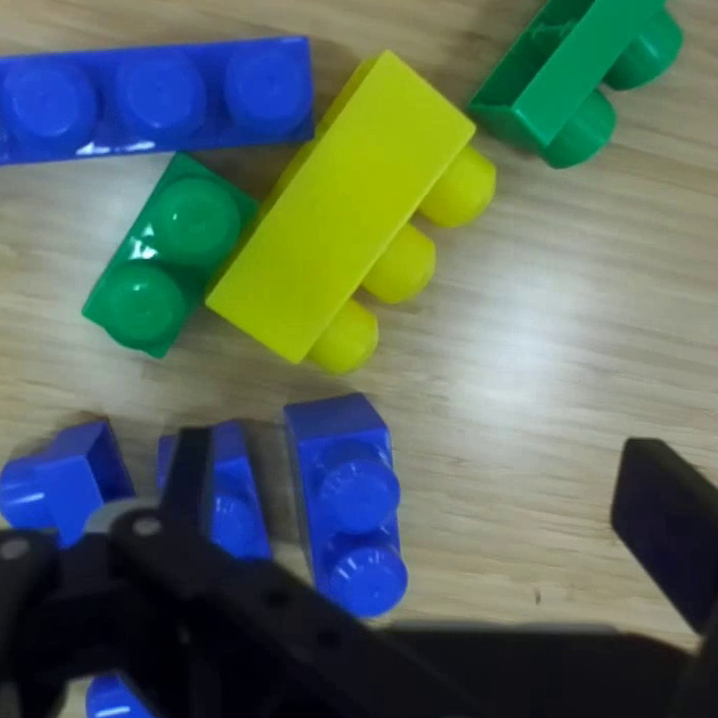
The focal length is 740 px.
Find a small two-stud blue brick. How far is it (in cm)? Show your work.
Position in the image: (348, 499)
Endpoints: (300, 515), (400, 499)
Size in pixels = √((400 - 300)² + (515 - 499)²) = 101 px
Real size ≈ 3.4 cm
Distance = focal length × real size / size in pixels = 740 × 3.4 / 101 = 24.9 cm
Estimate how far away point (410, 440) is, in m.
0.293
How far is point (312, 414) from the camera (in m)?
0.266
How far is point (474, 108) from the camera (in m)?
0.250
